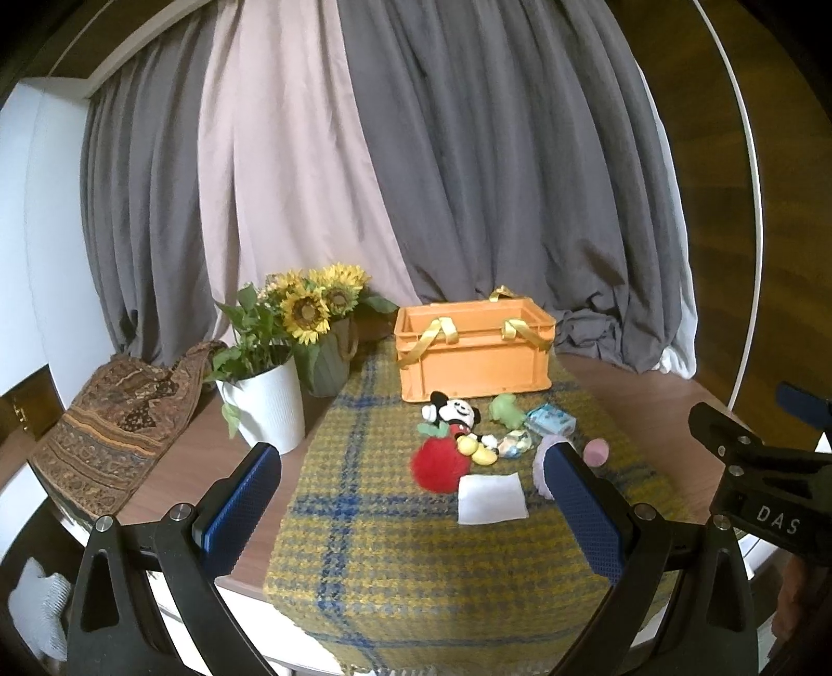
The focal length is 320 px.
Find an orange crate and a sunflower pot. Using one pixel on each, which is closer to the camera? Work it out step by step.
Orange crate: pixel (498, 350), depth ≈ 55.3 cm
Sunflower pot: pixel (339, 343), depth ≈ 62.6 cm
Comparison: 55.3 < 62.6
Closer: orange crate
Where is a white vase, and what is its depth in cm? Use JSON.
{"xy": [270, 404], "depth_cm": 44.2}
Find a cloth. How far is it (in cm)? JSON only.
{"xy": [374, 567], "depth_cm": 28.4}
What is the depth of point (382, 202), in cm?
71.2
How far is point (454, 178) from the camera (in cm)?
61.1
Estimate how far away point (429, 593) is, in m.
0.250
